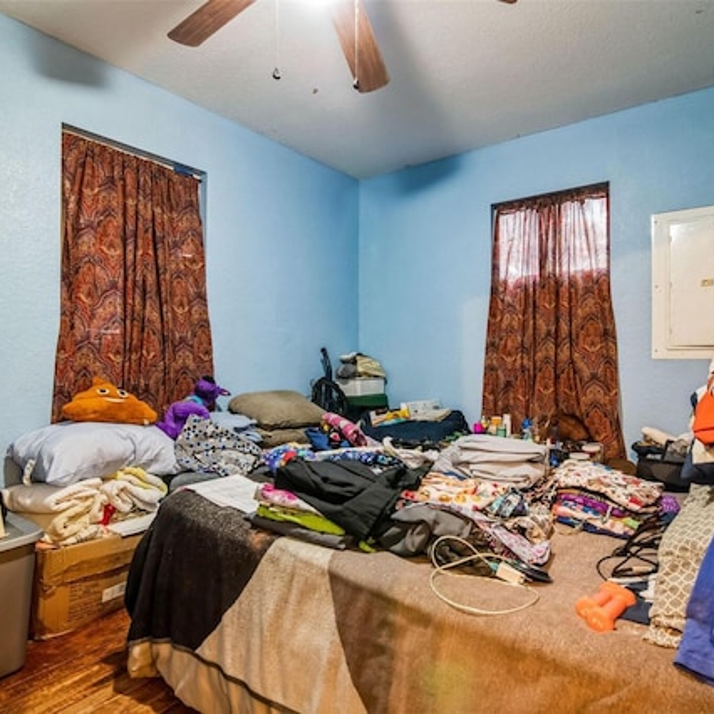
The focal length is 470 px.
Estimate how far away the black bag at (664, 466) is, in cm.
222.5
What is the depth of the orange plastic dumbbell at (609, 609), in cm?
100.0
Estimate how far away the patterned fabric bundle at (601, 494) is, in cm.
161.2
